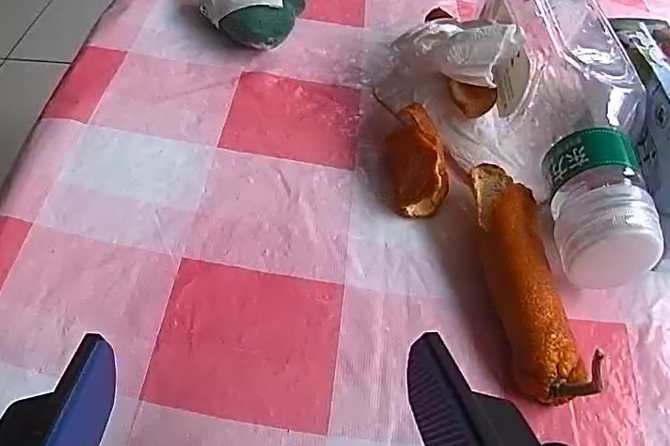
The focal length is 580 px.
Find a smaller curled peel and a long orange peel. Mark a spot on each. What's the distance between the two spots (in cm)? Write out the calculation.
Smaller curled peel: at (417, 161), depth ≈ 20.8 cm
Long orange peel: at (530, 307), depth ≈ 16.9 cm
Offset across the image ≈ 5.6 cm
Depth offset = 20.8 - 16.9 = 3.9 cm
Total distance = √(offset across the image² + depth offset²) = √(5.6² + 3.9²) = 6.8 cm
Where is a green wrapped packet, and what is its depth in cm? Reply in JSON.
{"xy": [247, 1], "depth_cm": 26.5}
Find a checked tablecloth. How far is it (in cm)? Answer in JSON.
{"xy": [243, 340], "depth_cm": 17.6}
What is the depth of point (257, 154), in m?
0.23
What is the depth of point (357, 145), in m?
0.24
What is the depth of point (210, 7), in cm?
27.2
